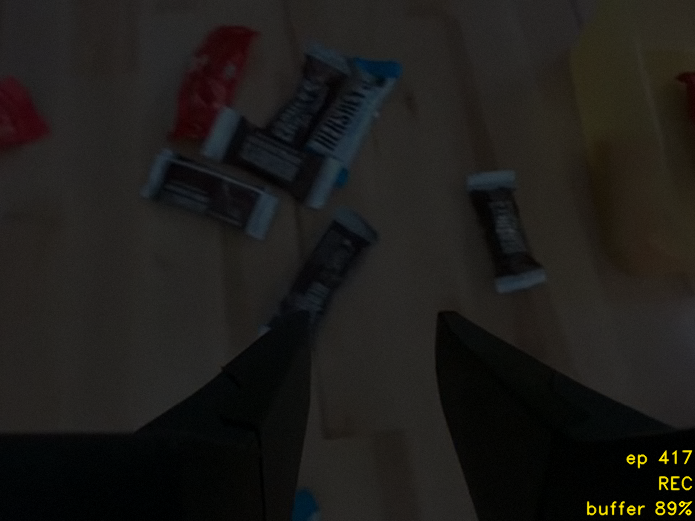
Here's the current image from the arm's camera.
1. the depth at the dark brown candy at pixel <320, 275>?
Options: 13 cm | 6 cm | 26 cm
26 cm
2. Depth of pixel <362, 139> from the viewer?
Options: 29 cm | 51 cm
29 cm
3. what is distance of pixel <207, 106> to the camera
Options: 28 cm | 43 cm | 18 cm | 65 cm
28 cm
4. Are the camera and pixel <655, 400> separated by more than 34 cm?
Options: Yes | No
No
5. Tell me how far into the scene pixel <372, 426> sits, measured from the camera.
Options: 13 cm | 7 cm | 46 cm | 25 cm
25 cm
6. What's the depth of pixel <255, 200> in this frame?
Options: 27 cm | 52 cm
27 cm
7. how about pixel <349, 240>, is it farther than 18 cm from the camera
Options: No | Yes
Yes
